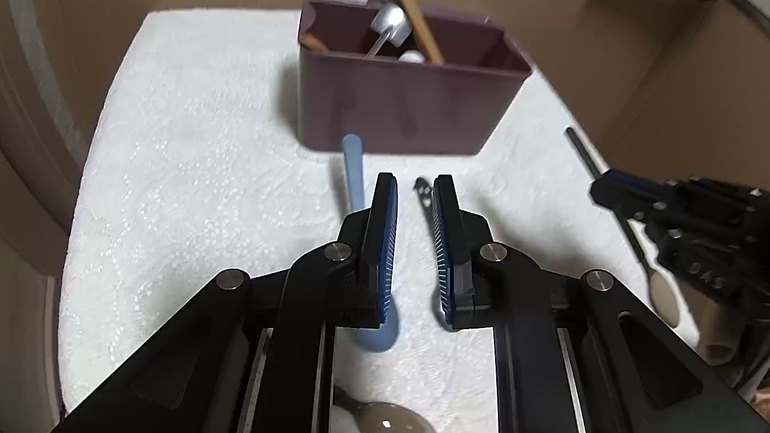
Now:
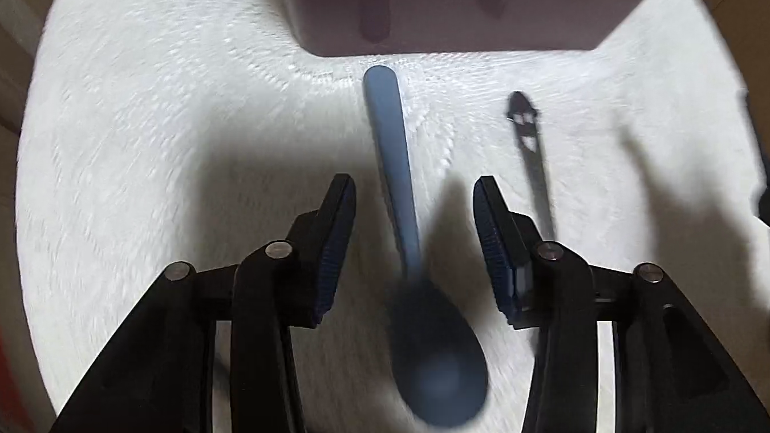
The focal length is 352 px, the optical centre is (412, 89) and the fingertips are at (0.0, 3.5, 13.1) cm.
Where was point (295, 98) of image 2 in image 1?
[297, 170]
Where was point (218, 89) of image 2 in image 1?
[251, 161]
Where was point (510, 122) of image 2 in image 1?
[415, 192]
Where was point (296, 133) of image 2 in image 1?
[297, 188]
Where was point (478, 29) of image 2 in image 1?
[400, 143]
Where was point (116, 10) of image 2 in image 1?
[175, 102]
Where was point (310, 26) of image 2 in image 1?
[310, 132]
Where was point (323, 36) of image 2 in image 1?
[314, 139]
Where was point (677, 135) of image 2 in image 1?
[538, 206]
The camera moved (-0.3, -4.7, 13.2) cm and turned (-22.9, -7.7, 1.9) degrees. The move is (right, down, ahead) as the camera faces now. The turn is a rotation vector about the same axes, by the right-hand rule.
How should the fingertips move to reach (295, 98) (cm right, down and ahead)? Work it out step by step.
Same point in image 1: (297, 170)
Lens distortion: too large to triangulate
Depth by eye ≈ 15.1 cm
Right of the camera ≈ -5.2 cm
Down from the camera ≈ 0.4 cm
Offset = (right, down, depth) - fingertips = (-5.2, 0.4, 15.1) - (0.0, 3.5, 13.1) = (-5.2, -3.1, 2.0) cm
Would the fingertips close on that exact spot? no
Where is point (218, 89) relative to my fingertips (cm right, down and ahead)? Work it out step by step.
Same point in image 1: (251, 161)
Lens distortion: large, but it mostly cancels out here
Without the rotation = (251, 161) rotated by (22.9, 7.7, -1.9) degrees = (306, 23)
Parallax in x = 306 - 218 = 88 px
Pixels from centre = 306 - 412 = -106 px
Depth = (focal length · move right - pixels from centre · move ahead) / parallax = (352 · (-0.3) - (-106) · 13.2) / 88 = (-105.6 - (-1399.2)) / 88 = 1293.6 / 88 = 14.7 cm
Right of the camera ≈ -9.1 cm
Down from the camera ≈ 0.0 cm
Offset = (right, down, depth) - fingertips = (-9.1, 0.0, 14.7) - (0.0, 3.5, 13.1) = (-9.1, -3.5, 1.6) cm
Would the fingertips close on that exact spot? no
